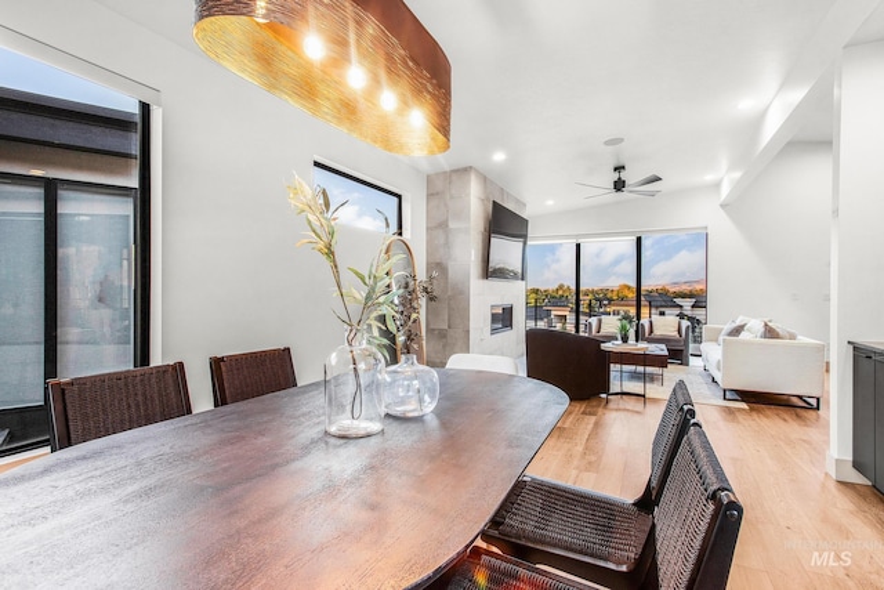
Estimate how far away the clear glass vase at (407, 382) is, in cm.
143.8
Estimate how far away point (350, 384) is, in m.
1.267
